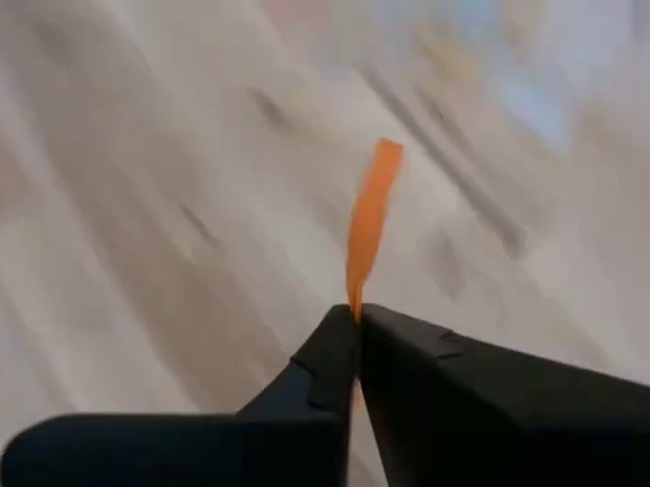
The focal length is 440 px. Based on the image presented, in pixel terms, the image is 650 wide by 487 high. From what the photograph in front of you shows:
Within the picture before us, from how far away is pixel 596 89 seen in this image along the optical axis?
9.25 inches

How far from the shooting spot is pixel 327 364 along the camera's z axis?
0.071 m

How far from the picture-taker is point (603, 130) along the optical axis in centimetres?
23.1

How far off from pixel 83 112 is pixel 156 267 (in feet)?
0.328

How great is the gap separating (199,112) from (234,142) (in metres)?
0.027

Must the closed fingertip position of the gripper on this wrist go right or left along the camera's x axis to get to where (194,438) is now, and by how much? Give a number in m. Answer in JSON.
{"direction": "left", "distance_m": 0.017}

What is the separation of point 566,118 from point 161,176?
0.215 m

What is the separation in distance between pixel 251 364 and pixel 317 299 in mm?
45

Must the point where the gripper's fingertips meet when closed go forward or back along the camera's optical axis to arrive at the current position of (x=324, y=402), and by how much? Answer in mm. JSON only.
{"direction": "back", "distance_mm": 50}

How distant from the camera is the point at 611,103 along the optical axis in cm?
23.3

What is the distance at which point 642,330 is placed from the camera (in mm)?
211

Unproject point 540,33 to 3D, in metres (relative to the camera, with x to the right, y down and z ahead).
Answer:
(0.117, -0.114, 0.242)

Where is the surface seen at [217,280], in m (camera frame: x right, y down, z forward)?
(-0.055, 0.019, 0.220)

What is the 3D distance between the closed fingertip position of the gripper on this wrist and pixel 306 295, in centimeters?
11.0

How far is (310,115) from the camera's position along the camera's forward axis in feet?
0.776

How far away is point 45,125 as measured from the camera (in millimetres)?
240

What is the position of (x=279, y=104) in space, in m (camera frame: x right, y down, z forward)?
(-0.025, -0.075, 0.238)

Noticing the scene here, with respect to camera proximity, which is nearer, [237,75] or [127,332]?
[127,332]

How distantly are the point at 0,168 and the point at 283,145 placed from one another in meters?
0.158

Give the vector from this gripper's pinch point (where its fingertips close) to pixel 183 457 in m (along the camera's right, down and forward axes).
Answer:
(-0.018, -0.002, -0.075)

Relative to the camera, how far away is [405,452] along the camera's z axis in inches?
2.78

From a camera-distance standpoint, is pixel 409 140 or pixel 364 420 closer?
pixel 364 420

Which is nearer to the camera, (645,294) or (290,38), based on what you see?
(645,294)

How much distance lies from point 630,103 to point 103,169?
281 mm

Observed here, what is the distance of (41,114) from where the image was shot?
0.791ft
